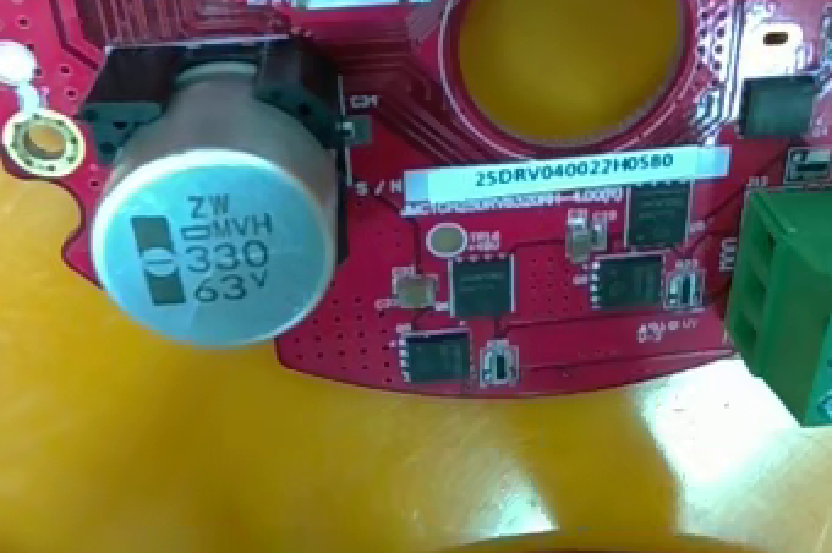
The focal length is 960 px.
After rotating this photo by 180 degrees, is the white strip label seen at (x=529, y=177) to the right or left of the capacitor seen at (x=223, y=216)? Left.
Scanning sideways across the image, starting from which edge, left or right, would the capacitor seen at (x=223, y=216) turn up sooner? Left.
